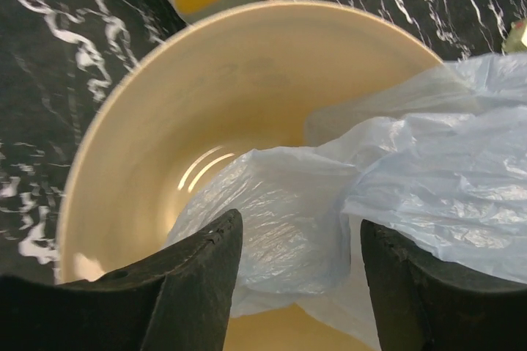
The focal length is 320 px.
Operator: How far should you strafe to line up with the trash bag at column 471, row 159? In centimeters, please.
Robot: right by 8.8
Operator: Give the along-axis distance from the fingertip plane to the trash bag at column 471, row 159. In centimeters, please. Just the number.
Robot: 2.9
